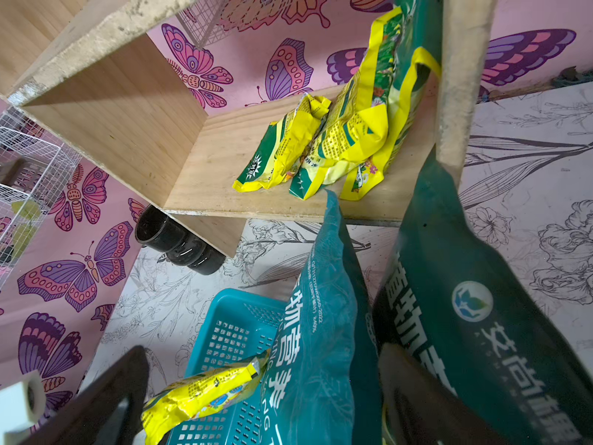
**Question:** How far off is the small crinkled yellow-and-green plastic bag seen at (275, 162) from the fingertips in each gripper direction, in metres? No need to be exact.
**Answer:** 0.01m to the right, then 0.02m up, then 0.19m forward.

**Question:** Which way, up or down in the wrist camera picture, should the jaws move so they point straight at the small yellow-and-green fertilizer bag seen at (351, 136)?
**Answer:** Up.

**Question:** How far is the teal bag seen at (320, 381) laterally from where the fingertips are, in metres? No need to be exact.
**Answer:** 0.03m to the right.

**Question:** teleop check: sideways distance from claw to the black pot seen at (161, 234), in metres? No need to be exact.
**Answer:** 0.19m to the left.

**Question:** The small yellow-and-green fertilizer bag seen at (351, 136), relative to the gripper: left side or right side?
**Answer:** Right.

**Question:** Seen from my wrist camera, is the teal bag seen at (320, 381) above or below my line, and how far, in metres? No need to be exact.
**Answer:** 0.06m down.

